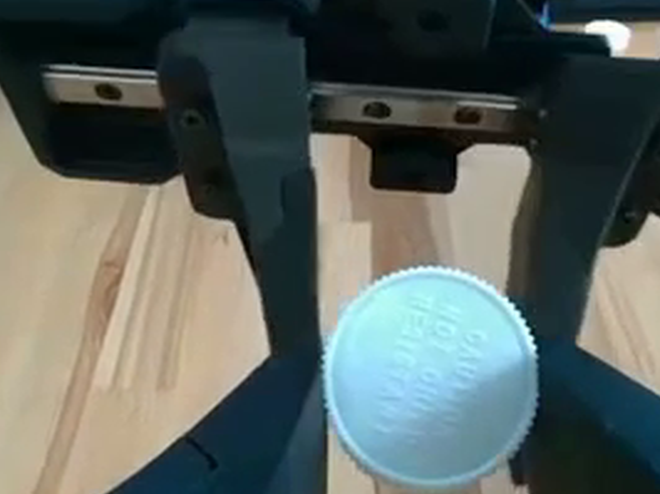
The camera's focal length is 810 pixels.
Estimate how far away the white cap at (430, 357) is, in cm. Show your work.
Physical span ≈ 2.5 cm
Edge pixels: (430, 269), (430, 490)
Span in pixels = 490 - 269 = 221 px
Depth = focal length · physical span / span in pixels = 810 · 2.5 / 221 = 9.2 cm
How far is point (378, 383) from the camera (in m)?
0.094
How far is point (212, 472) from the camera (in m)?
0.067
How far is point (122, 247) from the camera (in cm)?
44.2
